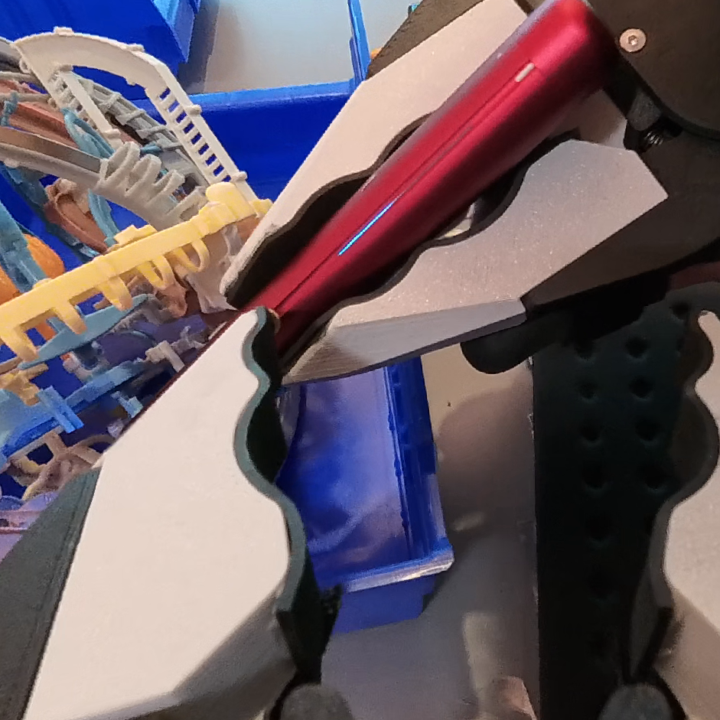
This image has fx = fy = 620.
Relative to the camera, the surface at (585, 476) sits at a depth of 24.0 cm.
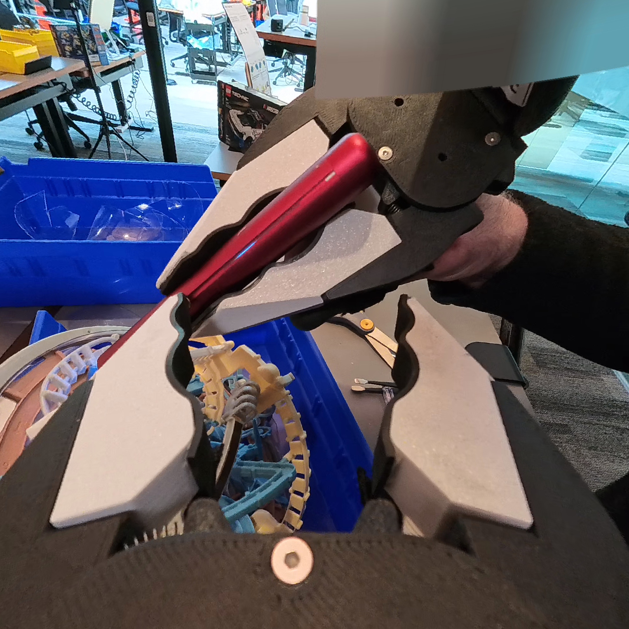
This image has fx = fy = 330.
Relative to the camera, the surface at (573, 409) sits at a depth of 167.7 cm.
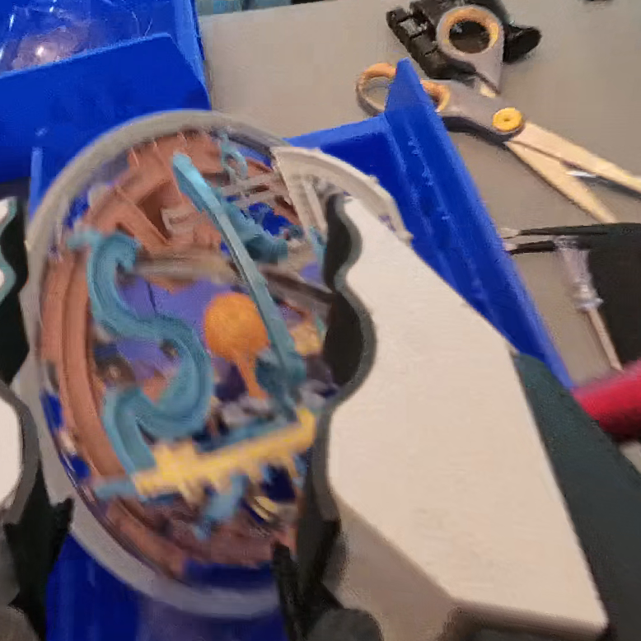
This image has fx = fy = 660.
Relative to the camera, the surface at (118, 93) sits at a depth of 42.3 cm.
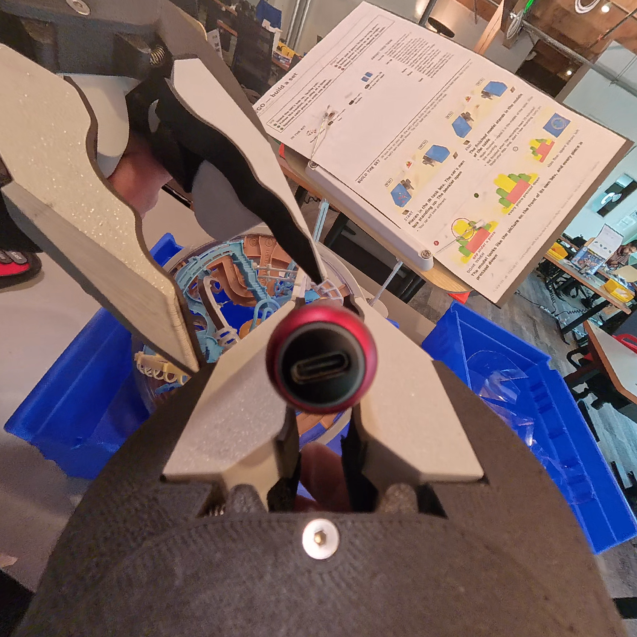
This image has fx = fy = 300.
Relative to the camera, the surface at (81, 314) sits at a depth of 32.2 cm.
